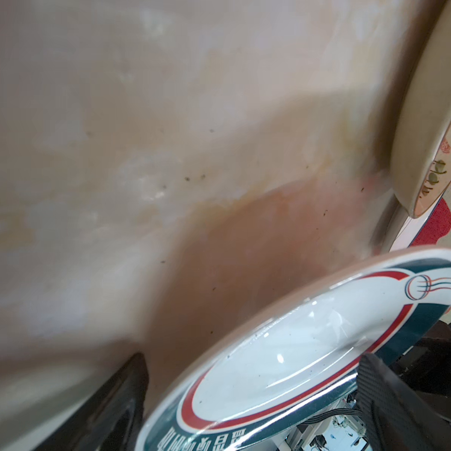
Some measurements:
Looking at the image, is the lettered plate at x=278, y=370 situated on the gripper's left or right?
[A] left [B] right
B
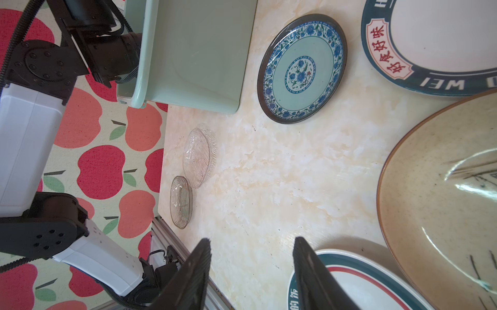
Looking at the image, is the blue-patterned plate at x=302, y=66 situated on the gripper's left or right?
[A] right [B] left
A
